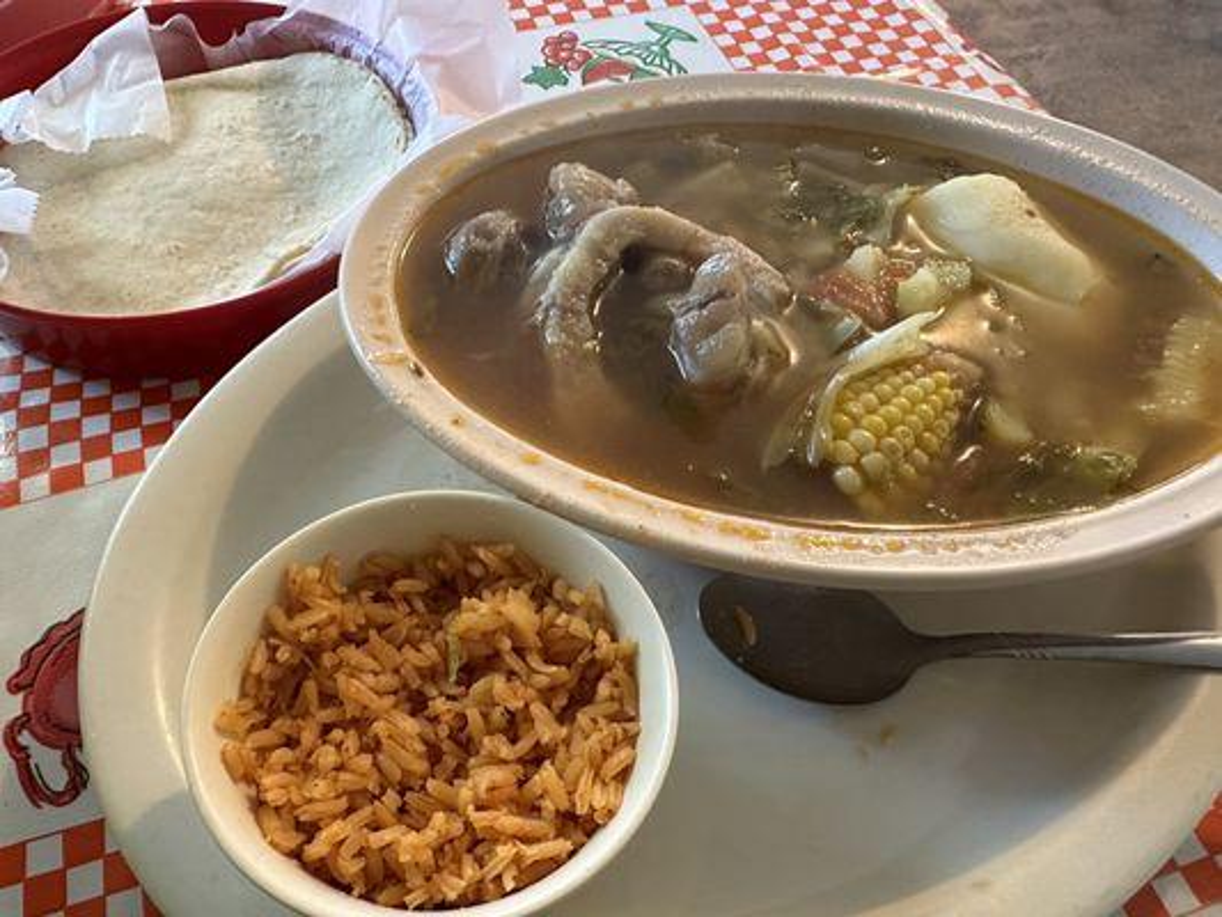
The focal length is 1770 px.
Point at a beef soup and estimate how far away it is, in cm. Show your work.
Location: (819, 326)
Edges: (400, 278), (1211, 374)
Apparent size = sqrt((1211 - 400)**2 + (374 - 278)**2) = 817 px
Actual size ~ 21.2 cm
Depth = focal length * actual size / apparent size = 1770 * 21.2 / 817 = 45.9 cm
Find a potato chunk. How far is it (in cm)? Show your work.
Location: (1005, 234)
Edges: (927, 191), (1092, 285)
Apparent size = sqrt((1092 - 927)**2 + (285 - 191)**2) = 190 px
Actual size ~ 5.1 cm
Depth = focal length * actual size / apparent size = 1770 * 5.1 / 190 = 47.5 cm
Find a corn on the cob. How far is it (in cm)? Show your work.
Location: (893, 429)
Edges: (844, 494), (938, 367)
Apparent size = sqrt((938 - 844)**2 + (494 - 367)**2) = 158 px
Actual size ~ 3.8 cm
Depth = focal length * actual size / apparent size = 1770 * 3.8 / 158 = 42.6 cm
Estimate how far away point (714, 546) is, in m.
0.395
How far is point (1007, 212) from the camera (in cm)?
47.4
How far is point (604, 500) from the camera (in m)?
0.404
